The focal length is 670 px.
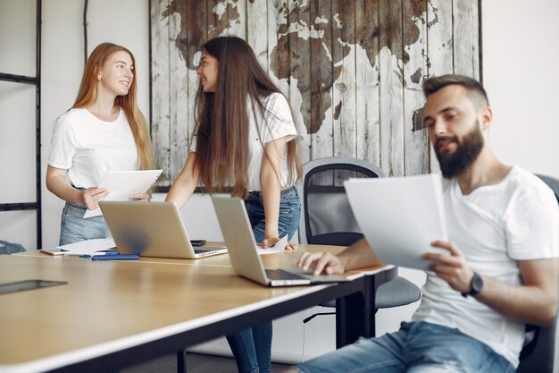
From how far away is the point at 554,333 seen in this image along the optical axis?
4.87ft

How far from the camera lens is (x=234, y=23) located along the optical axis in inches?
145

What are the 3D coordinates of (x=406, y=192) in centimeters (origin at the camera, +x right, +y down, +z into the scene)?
(23, 1, 121)

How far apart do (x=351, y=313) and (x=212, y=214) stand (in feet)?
6.69

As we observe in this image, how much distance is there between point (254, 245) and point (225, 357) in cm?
251

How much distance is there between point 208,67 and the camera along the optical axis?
254cm

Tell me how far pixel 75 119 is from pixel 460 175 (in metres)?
1.75

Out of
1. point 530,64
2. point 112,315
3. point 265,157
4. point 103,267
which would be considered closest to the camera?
point 112,315

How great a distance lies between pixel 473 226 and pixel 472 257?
0.22 feet

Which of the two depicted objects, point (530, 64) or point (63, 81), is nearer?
point (530, 64)

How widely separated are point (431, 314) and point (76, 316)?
31.0 inches

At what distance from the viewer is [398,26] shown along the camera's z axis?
3.22 m

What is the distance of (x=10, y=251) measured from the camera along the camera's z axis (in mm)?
3832

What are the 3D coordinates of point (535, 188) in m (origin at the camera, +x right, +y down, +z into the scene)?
(0.55, 0.00, 1.42)

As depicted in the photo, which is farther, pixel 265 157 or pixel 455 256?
pixel 265 157

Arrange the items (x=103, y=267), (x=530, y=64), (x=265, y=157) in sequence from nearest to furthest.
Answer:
(x=103, y=267) → (x=265, y=157) → (x=530, y=64)

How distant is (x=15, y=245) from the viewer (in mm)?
3887

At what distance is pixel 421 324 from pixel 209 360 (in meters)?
2.45

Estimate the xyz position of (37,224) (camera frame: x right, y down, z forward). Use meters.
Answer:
(-1.55, 0.24, 4.26)

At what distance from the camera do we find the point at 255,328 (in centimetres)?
246

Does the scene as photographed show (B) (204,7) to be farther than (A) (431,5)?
Yes

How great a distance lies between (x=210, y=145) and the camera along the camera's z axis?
2.51 m

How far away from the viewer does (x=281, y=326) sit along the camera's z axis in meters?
3.59
